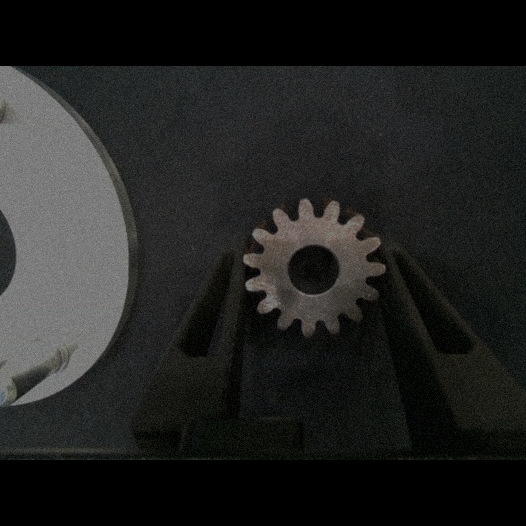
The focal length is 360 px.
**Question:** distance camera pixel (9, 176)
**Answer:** About 129 mm.

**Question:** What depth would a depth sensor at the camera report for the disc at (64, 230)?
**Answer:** That's 131 mm.

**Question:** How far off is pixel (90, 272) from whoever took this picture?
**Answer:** Roughly 134 mm.

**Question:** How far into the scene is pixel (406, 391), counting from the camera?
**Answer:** Roughly 89 mm.

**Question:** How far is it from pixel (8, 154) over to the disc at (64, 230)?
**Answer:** 32 mm

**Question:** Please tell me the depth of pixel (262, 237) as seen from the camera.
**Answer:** 108 mm or so.

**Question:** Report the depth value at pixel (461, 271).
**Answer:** 124 mm, roughly.

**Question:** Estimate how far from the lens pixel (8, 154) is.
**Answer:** I'd say 127 mm.

